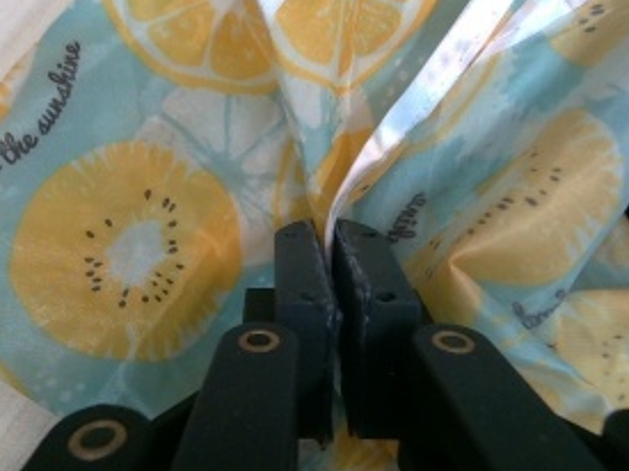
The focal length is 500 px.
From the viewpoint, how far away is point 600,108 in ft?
0.334

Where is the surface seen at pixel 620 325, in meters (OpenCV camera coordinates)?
(0.059, 0.018, 0.100)

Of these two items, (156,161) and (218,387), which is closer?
(218,387)

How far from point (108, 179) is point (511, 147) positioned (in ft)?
0.265

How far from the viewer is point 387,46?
0.105 meters

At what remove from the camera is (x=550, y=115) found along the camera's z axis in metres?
0.104

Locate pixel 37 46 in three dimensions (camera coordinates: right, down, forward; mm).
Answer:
(-54, -37, 93)

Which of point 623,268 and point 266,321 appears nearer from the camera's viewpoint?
point 266,321

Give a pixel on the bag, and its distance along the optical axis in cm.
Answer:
(129,232), 9.4 cm

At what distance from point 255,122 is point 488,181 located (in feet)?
0.158

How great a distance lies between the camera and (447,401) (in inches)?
2.39

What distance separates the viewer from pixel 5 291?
0.345 feet

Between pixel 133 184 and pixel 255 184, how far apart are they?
2.4 centimetres

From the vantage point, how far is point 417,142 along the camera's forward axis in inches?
4.00

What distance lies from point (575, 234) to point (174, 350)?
0.257 ft

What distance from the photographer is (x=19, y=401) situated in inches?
4.12

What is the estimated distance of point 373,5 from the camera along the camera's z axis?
105 mm
